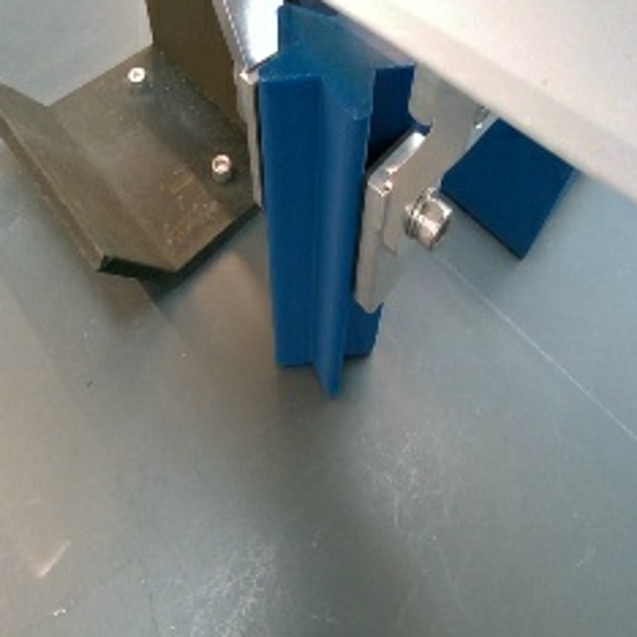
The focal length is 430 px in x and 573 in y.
Q: Depth reading at the spot at pixel column 112, row 63?
Options: 26 cm | 56 cm
A: 26 cm
Q: What's the depth of the spot at pixel column 107, row 251 in this frame?
Options: 15 cm | 8 cm
A: 15 cm
Q: which is deeper the spot at pixel column 230, row 314 or the spot at pixel column 518, row 42
Options: the spot at pixel column 230, row 314 | the spot at pixel column 518, row 42
A: the spot at pixel column 230, row 314
Q: How far off is the spot at pixel column 534, row 594 from whoever took this picture?
Options: 15 cm | 4 cm | 7 cm
A: 15 cm
